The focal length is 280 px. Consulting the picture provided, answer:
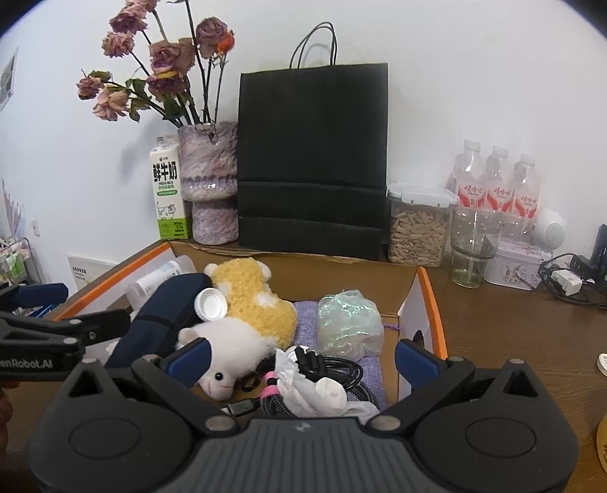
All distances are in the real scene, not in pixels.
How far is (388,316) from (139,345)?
262 millimetres

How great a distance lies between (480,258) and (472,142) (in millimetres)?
210

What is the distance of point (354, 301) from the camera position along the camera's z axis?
24.6cm

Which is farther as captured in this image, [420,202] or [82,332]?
[420,202]

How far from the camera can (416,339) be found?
9.05 inches

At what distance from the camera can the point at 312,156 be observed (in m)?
0.41

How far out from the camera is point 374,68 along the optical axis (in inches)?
12.59

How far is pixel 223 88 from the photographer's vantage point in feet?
1.61

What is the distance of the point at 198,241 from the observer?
21.53 inches

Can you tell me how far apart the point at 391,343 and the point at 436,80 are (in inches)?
18.22

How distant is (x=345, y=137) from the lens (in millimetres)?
384

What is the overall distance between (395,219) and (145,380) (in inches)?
16.65

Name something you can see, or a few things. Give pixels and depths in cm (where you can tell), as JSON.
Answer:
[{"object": "glass", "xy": [470, 247]}, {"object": "seed jar", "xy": [417, 224], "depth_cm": 41.8}, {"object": "yellow-and-white plush toy", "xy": [250, 303], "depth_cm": 24.2}, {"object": "navy pouch", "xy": [166, 303], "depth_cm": 22.7}, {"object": "iridescent bag", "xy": [347, 322], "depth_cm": 23.2}]

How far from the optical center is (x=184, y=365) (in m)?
0.10

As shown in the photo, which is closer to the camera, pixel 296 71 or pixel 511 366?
pixel 511 366

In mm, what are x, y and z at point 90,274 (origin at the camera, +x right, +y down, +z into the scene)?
(-873, 3, 905)

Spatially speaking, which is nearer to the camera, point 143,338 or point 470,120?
point 143,338

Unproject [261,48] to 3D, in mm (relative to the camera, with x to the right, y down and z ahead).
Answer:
(-87, -458, 432)
